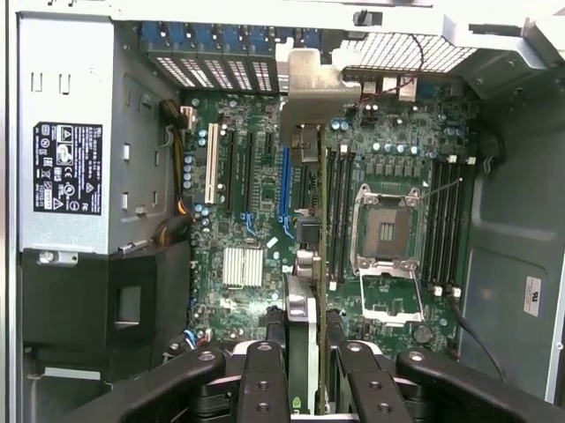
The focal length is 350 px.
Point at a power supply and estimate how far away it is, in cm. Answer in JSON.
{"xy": [75, 159], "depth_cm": 24.7}
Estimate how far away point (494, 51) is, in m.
0.259
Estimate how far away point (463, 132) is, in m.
0.378
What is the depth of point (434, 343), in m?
0.398
